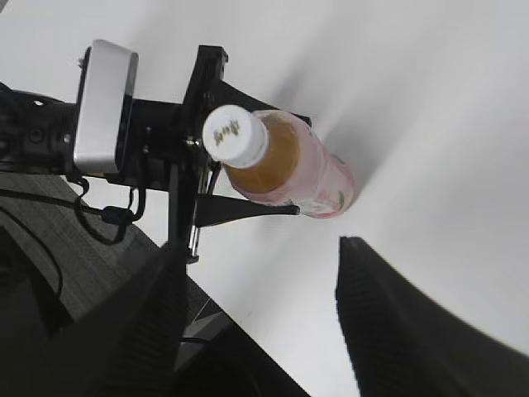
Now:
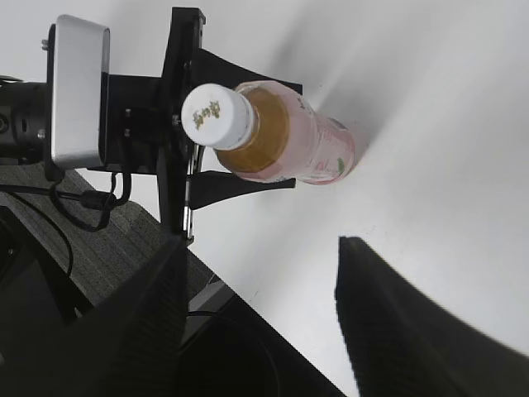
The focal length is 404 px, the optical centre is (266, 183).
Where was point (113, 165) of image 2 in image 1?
[131, 179]
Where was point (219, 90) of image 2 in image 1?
[239, 111]
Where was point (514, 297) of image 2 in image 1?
[507, 333]
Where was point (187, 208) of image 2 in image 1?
[194, 226]
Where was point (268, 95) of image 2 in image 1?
[280, 122]
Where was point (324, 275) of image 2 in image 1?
[320, 306]
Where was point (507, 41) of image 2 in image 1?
[498, 90]
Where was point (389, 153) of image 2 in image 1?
[387, 188]
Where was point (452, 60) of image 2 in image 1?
[447, 105]
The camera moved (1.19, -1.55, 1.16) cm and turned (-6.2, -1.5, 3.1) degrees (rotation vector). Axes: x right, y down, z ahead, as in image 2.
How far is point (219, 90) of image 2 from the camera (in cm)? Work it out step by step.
In image 1: (239, 111)
Lens distortion: small
Without the rotation = (239, 111) rotated by (6.2, 1.5, -3.1) degrees = (244, 66)
Parallax in x = 244 - 219 = 25 px
Pixels from centre = 244 - 266 = -22 px
Depth = (focal length · move right - pixels from centre · move ahead) / parallax = (404 · 1.19 - (-22) · 1.16) / 25 = (480.76 - (-25.52)) / 25 = 506.28 / 25 = 20.3 cm
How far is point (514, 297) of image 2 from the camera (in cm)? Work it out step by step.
In image 1: (507, 333)
Lens distortion: small
Without the rotation = (507, 333) rotated by (6.2, 1.5, -3.1) degrees = (520, 274)
Parallax in y = 274 - 297 = -23 px
Pixels from centre = 274 - 183 = 91 px
Depth = (focal length · move down - pixels from centre · move ahead) / parallax = (404 · (-1.55) - 91 · 1.16) / (-23) = (-626.2 - 105.56) / (-23) = -731.76 / (-23) = 31.8 cm
